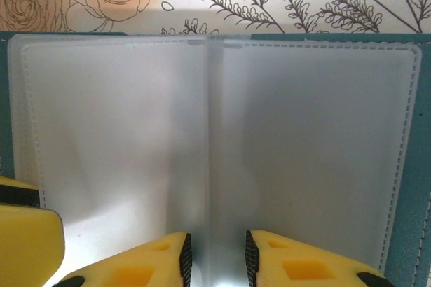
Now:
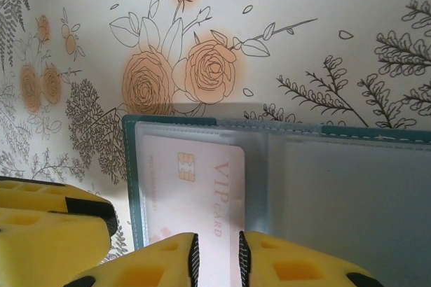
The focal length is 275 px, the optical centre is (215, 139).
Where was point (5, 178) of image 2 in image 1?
out of view
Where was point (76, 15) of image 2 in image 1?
out of view
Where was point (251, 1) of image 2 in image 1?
out of view
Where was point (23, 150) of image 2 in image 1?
out of view
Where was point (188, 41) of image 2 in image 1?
out of view
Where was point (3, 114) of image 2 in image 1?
out of view
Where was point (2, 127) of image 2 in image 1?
out of view
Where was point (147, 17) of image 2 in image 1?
out of view
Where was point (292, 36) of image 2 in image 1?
out of view
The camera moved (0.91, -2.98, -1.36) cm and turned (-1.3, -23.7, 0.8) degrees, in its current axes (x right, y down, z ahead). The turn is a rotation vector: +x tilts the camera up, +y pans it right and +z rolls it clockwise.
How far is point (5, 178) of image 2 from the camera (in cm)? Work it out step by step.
Same point in image 1: out of view, so can't triangulate
Depth ≈ 14.0 cm
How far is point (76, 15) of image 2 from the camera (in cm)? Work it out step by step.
Same point in image 1: out of view, so can't triangulate
Depth ≈ 16.6 cm
